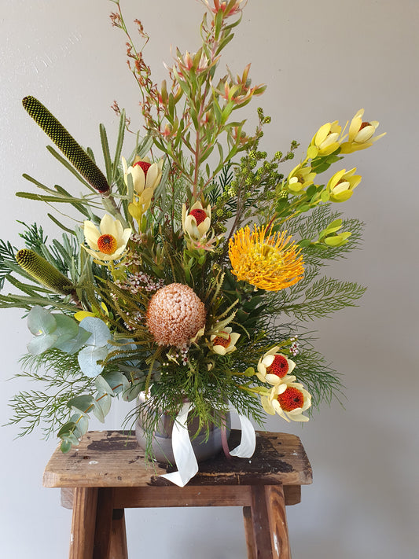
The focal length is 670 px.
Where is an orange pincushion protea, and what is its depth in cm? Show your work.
Location: (265, 259)
Endpoints: (229, 243), (303, 275)
Apparent size = √((303 − 229)² + (275 − 243)²) = 81 px
Physical size ≈ 10.4 cm
Depth = focal length × physical size / apparent size = 670 × 10.4 / 81 = 86.0 cm
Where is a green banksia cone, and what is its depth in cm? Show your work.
Location: (66, 144)
Endpoints: (25, 97), (108, 191)
Apparent size = √((108 − 25)² + (191 − 97)²) = 125 px
Physical size ≈ 16.0 cm
Depth = focal length × physical size / apparent size = 670 × 16.0 / 125 = 85.8 cm
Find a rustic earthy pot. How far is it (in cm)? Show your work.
Location: (166, 437)
Endpoints: (135, 432), (227, 439)
Apparent size = √((227 − 135)² + (439 − 432)²) = 92 px
Physical size ≈ 13.8 cm
Depth = focal length × physical size / apparent size = 670 × 13.8 / 92 = 100.5 cm
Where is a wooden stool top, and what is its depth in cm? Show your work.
Location: (137, 472)
Endpoints: (48, 465), (307, 462)
Apparent size = √((307 − 48)² + (465 − 462)²) = 259 px
Physical size ≈ 39.8 cm
Depth = focal length × physical size / apparent size = 670 × 39.8 / 259 = 103.0 cm
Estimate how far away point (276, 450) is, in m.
1.092
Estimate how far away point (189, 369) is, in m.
0.925
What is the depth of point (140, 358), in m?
0.946
